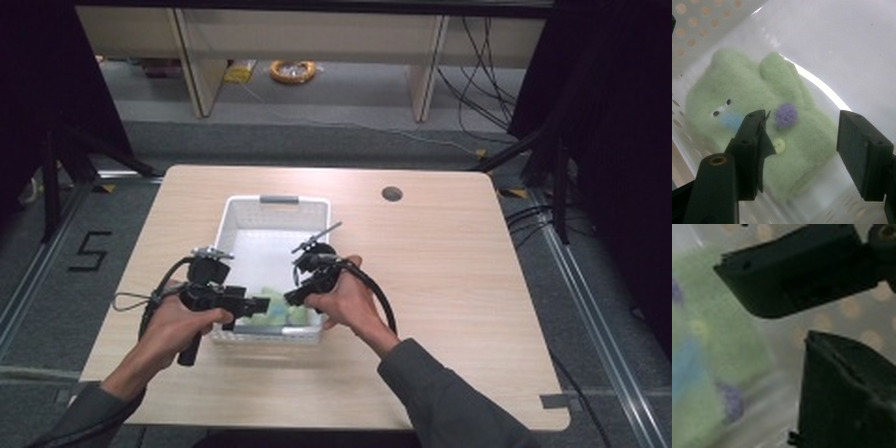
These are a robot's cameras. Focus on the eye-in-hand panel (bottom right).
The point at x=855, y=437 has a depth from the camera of 0.09 m.
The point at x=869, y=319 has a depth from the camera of 0.21 m.
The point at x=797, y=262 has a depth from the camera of 0.15 m.
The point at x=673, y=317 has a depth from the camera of 0.16 m.
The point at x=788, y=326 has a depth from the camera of 0.23 m.
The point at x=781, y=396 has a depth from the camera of 0.24 m.
